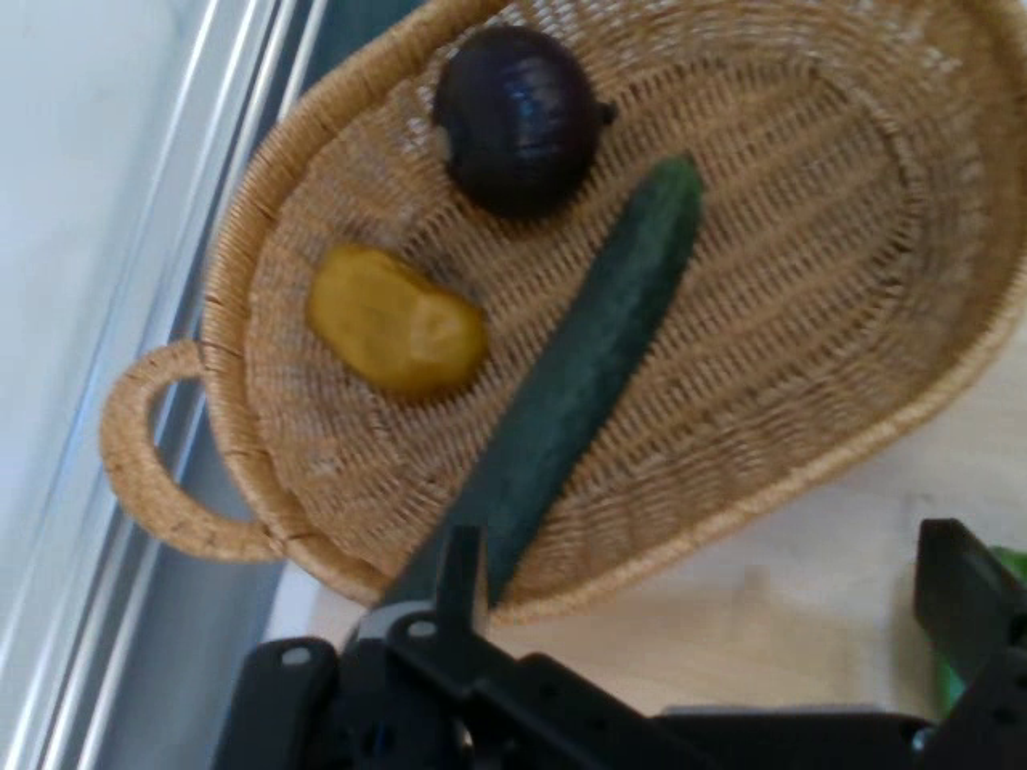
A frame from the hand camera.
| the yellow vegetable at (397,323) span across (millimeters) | 53 |
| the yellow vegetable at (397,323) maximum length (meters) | 0.088 |
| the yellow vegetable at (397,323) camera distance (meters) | 0.430 |
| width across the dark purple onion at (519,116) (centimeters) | 7.7 |
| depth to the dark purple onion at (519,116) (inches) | 16.0 |
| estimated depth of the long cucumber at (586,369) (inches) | 15.1 |
